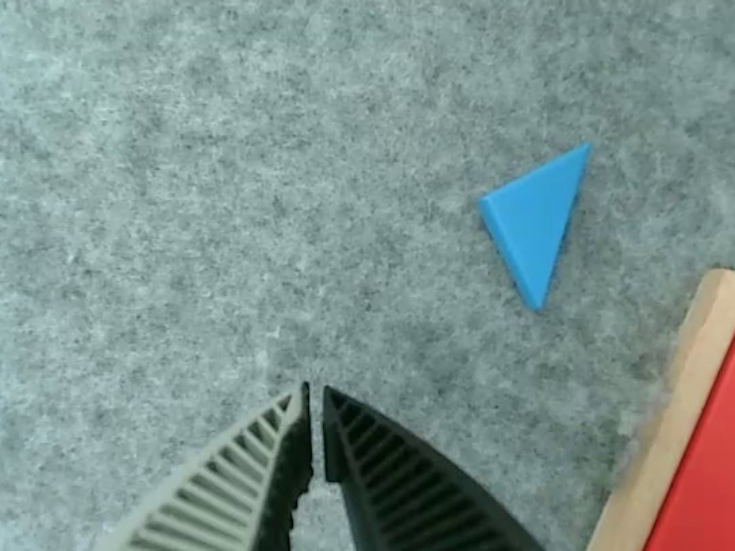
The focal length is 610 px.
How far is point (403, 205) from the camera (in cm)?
17.2
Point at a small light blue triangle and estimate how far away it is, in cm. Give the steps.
Position in the image: (535, 223)
Endpoints: (478, 201), (565, 228)
Size in pixels = √((565 − 478)² + (228 − 201)²) = 91 px
Physical size ≈ 2.5 cm
Depth = focal length × physical size / size in pixels = 610 × 2.5 / 91 = 16.8 cm
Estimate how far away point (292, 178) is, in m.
0.170
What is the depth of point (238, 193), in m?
0.169
